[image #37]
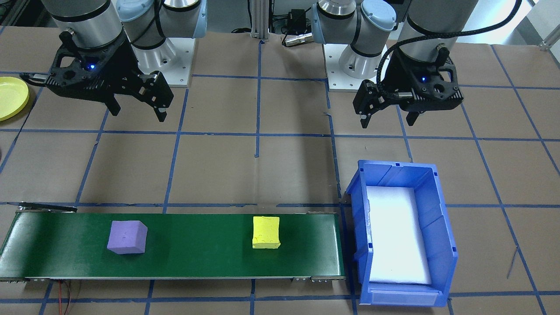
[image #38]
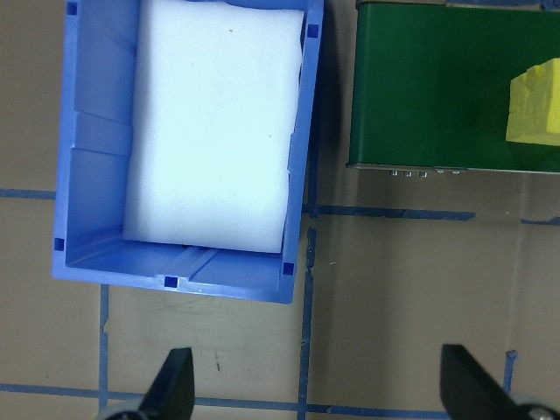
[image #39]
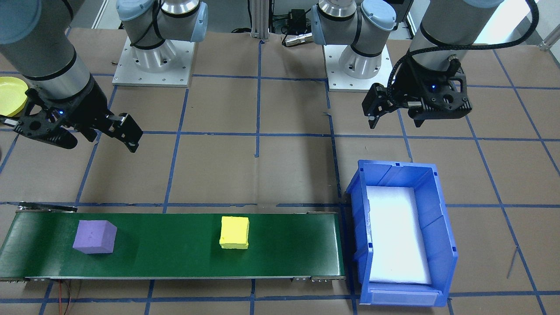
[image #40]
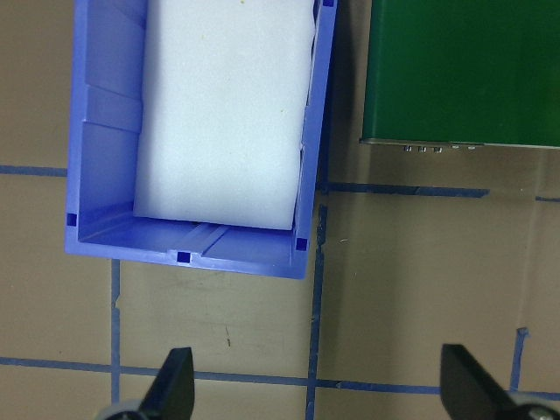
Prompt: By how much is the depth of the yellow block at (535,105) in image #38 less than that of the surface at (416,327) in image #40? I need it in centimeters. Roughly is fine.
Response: 14 centimetres.

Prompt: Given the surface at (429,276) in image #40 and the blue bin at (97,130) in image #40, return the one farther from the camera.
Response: The surface at (429,276) in image #40.

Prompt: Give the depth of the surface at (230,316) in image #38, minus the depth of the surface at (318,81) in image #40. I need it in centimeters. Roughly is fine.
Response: 16 centimetres.

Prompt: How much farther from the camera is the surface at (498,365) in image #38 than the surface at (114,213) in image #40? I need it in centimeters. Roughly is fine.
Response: 7 centimetres.

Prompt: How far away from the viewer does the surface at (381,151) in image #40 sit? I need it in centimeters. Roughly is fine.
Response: ~45 centimetres.

